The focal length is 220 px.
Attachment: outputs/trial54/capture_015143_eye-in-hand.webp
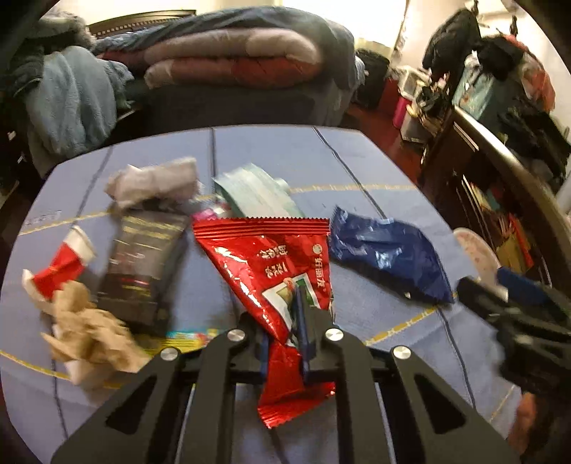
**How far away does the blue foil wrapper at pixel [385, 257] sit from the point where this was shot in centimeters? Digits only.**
16.5

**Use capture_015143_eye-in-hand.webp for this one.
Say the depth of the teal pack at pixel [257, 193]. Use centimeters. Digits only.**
16.0

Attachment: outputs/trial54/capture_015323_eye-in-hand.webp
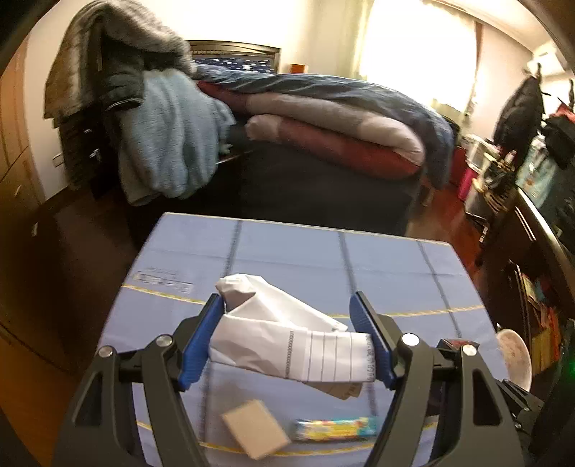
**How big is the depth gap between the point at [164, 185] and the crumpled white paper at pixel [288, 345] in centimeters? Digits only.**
36.6

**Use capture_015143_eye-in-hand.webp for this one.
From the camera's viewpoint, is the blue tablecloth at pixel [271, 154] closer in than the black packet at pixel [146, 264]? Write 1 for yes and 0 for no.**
0

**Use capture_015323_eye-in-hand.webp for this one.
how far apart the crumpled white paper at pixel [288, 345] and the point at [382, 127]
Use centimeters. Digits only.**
53.6

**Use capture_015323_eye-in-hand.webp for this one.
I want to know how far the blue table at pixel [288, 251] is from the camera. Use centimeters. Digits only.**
31.6

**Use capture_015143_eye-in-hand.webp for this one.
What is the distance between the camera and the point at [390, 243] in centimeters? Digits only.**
17.2

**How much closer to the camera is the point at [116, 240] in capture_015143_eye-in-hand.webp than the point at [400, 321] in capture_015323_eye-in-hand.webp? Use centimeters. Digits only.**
12.7

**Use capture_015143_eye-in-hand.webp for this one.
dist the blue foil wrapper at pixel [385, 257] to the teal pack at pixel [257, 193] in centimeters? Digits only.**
11.4

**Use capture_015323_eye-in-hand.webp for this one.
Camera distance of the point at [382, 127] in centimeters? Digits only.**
45.1

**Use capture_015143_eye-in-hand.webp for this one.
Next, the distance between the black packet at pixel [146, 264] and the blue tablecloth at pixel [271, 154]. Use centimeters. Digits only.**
20.0

